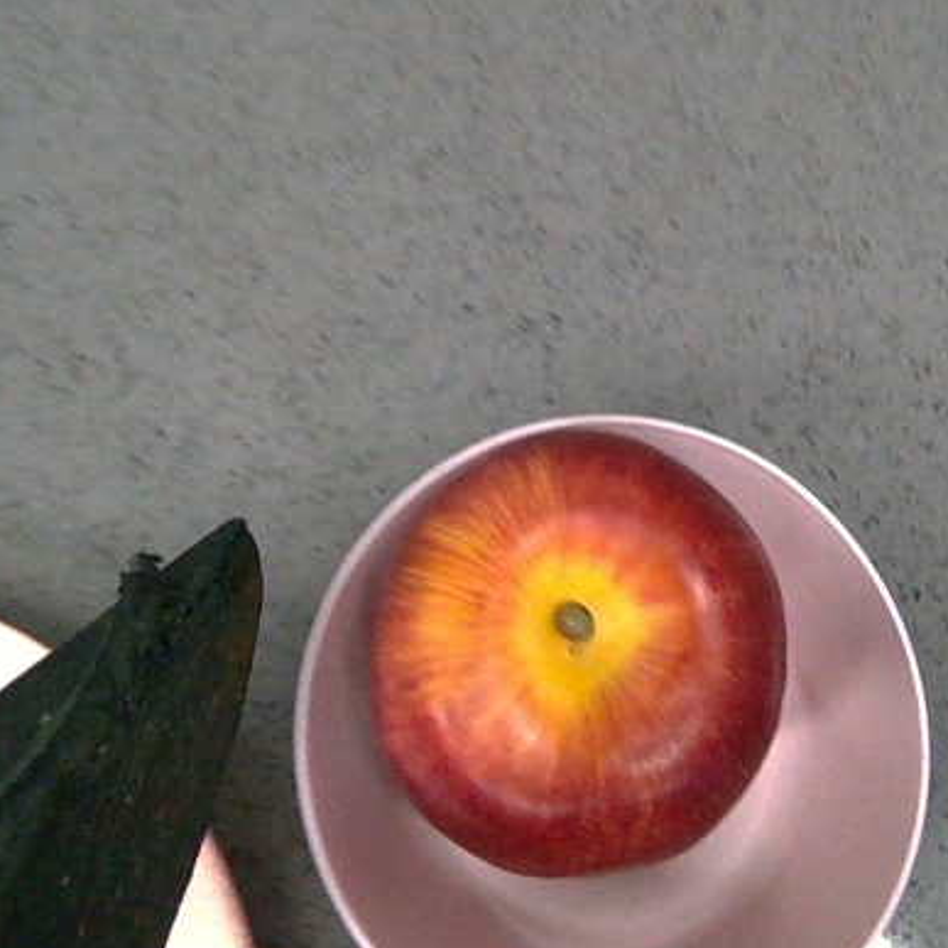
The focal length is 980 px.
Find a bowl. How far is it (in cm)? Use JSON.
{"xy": [861, 750], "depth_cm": 19.3}
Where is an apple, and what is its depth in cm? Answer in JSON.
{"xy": [581, 647], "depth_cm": 16.1}
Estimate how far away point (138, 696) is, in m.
0.075
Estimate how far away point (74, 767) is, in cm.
6.8
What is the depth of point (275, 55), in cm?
31.6
